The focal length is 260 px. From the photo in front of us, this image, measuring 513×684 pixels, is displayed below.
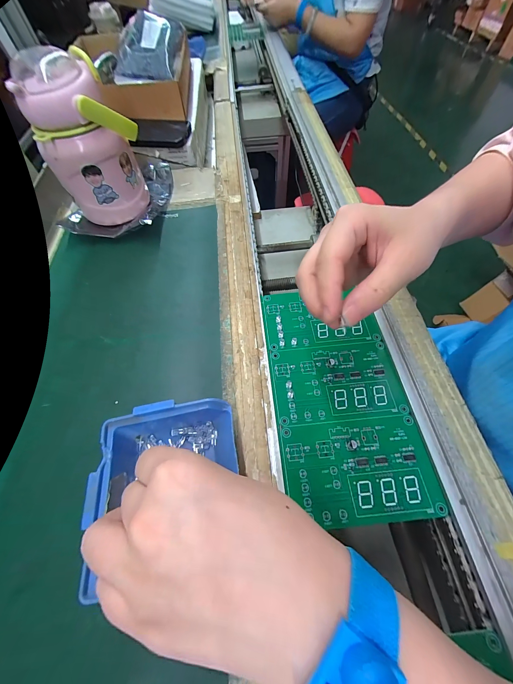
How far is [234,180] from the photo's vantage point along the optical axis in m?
0.417

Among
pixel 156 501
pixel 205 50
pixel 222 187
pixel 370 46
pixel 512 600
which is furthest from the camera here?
pixel 370 46

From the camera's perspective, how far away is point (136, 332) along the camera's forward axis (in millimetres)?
286

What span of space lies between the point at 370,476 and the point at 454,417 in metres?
0.092

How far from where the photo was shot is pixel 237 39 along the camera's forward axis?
3.073 feet

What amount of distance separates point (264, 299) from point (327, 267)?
15.8cm

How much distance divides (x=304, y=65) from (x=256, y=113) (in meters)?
0.381

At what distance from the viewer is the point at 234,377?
25.7 centimetres

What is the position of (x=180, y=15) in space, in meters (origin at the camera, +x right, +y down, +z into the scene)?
(-0.240, -1.024, 0.747)

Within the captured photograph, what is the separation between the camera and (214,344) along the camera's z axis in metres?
0.273

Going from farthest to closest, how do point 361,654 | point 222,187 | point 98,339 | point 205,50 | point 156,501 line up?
point 205,50
point 222,187
point 98,339
point 156,501
point 361,654

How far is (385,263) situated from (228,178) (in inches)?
14.19

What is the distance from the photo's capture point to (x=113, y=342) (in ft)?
0.919

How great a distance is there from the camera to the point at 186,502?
11.7cm

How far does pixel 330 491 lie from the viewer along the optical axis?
0.221 metres

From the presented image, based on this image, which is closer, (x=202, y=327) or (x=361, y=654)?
(x=361, y=654)

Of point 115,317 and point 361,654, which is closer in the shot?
point 361,654

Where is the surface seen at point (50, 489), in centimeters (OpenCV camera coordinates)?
(-17.0, 12.1, 22.1)

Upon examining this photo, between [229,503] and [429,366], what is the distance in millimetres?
231

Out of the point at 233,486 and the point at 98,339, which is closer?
the point at 233,486

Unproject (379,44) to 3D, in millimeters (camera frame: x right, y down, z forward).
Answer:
(411, -997, 806)

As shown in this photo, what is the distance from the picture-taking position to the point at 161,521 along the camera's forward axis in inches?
4.47

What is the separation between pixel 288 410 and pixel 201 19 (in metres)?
1.261
